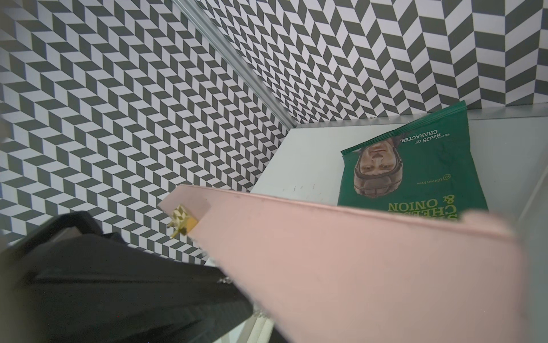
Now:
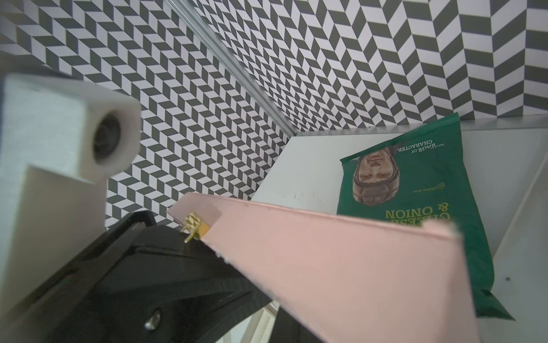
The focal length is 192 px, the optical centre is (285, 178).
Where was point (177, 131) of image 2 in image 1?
[173, 123]
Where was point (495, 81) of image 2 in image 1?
[505, 67]
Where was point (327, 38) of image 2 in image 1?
[328, 22]
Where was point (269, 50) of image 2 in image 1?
[267, 36]
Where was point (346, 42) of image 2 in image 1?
[348, 26]
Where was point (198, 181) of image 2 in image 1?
[195, 174]
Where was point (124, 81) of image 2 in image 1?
[116, 70]
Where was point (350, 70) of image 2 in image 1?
[351, 57]
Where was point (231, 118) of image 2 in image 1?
[229, 110]
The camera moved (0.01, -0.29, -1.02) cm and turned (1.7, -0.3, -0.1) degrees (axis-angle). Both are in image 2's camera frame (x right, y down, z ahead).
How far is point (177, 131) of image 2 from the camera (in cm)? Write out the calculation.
In image 1: (173, 123)
Lens distortion: small
With the camera's turn undone = (173, 123) rotated by (-1.7, 0.3, 0.1) degrees = (175, 129)
Disparity in x = 175 - 177 = -2 px, too small to triangulate
Depth by eye ≈ 51.6 cm
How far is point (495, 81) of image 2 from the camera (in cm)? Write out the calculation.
In image 1: (505, 67)
Lens distortion: small, but non-square pixels can throw off triangulation
Depth by eye ≈ 23.3 cm
